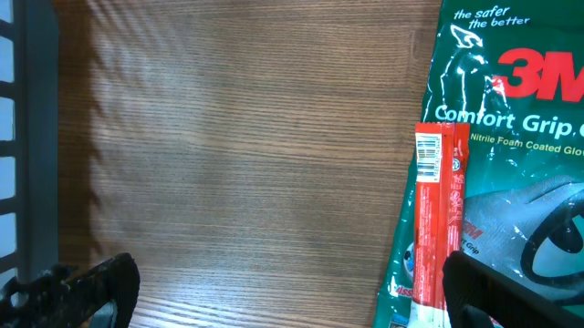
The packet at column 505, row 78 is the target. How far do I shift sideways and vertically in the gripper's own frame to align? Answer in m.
Right: 0.132 m and up: 0.040 m.
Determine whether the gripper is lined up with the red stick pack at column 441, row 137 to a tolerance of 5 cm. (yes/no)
No.
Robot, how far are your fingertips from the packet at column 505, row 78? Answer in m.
0.180 m.
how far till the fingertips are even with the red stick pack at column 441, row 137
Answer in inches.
4.3 in.
